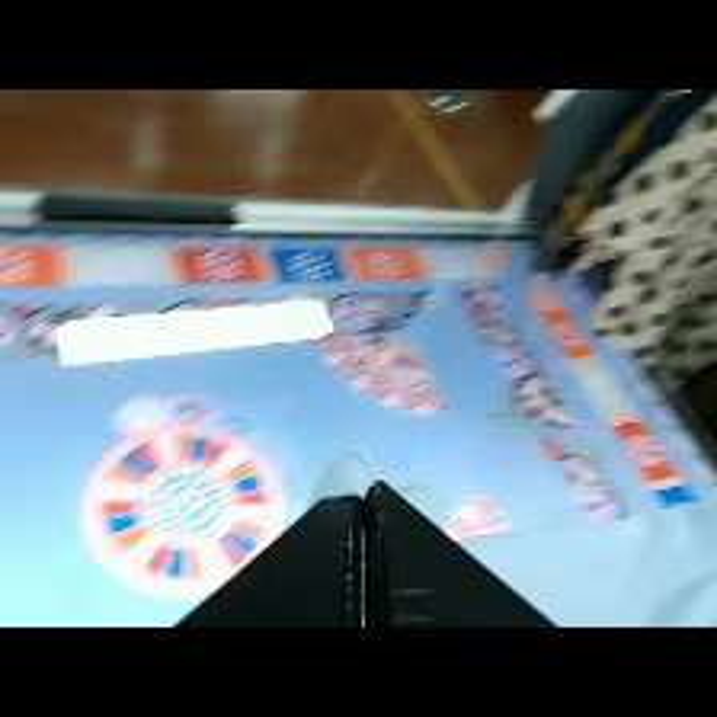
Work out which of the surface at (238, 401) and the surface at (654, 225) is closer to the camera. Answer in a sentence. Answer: In this photo, of the surface at (238, 401) and the surface at (654, 225), the one closer to the camera is the surface at (238, 401).
